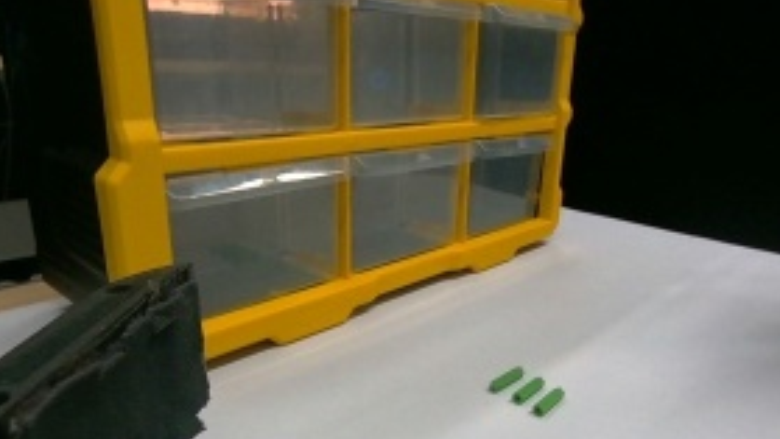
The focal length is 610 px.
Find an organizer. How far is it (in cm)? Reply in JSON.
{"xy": [331, 68], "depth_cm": 35.3}
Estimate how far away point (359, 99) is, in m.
0.38
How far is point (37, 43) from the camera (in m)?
0.31
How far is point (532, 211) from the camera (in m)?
0.57
